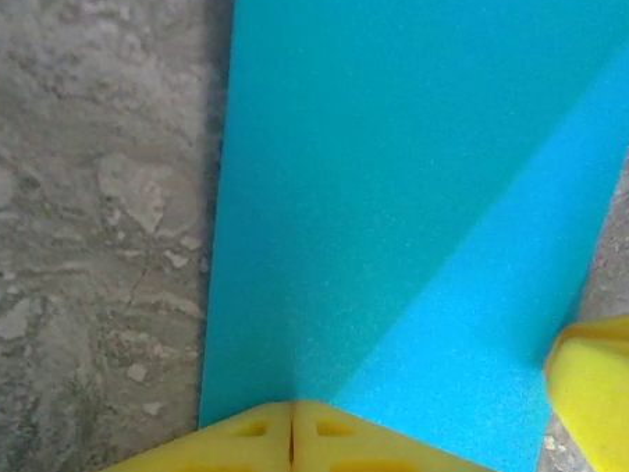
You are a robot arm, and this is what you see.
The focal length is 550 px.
(1) How distant is the surface at [164, 465] from the marble table seen at [10, 171]?
Solution: 4.0 centimetres
(2) How far are the surface at [291, 123] and the surface at [592, 471] from each other?
Solution: 15.9 centimetres
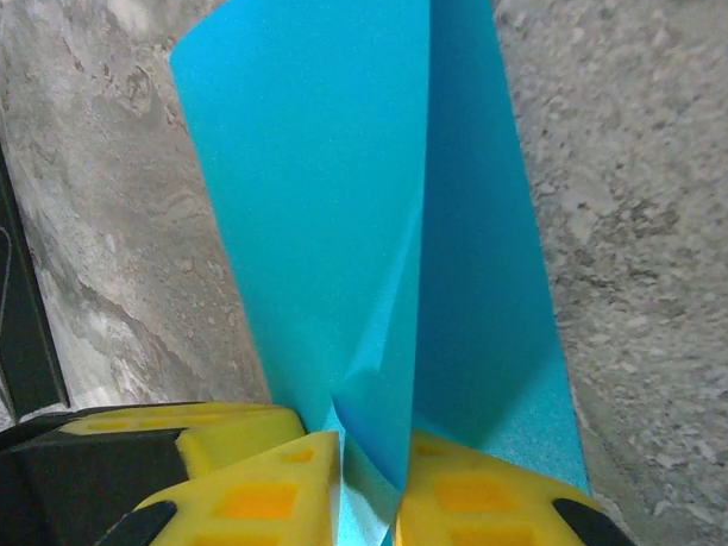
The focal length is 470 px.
(3) How distant is the surface at [663, 226] from the paper seen at [334, 205]?
Solution: 6.4 centimetres
(4) How far are the surface at [617, 481] and the surface at [332, 6] from each other?
Solution: 10.0 centimetres
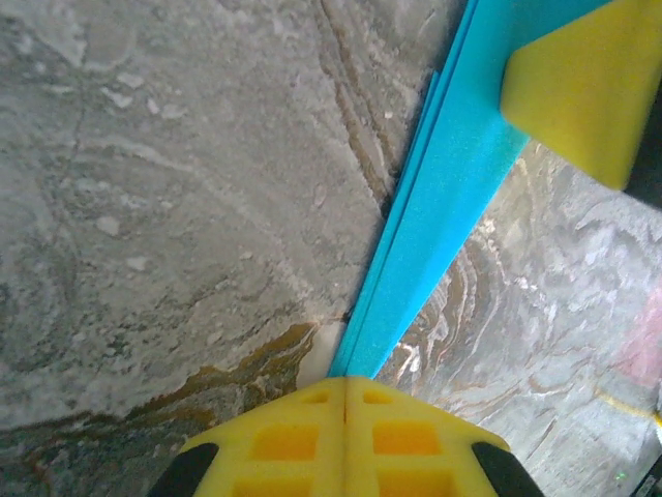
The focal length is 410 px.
(5) How distant is the teal paper seen at [445, 197] from the surface at [130, 471]?
Solution: 8.4 centimetres
(6) How far are the surface at [51, 399] and the surface at [342, 323] from each other?
Solution: 5.3 centimetres
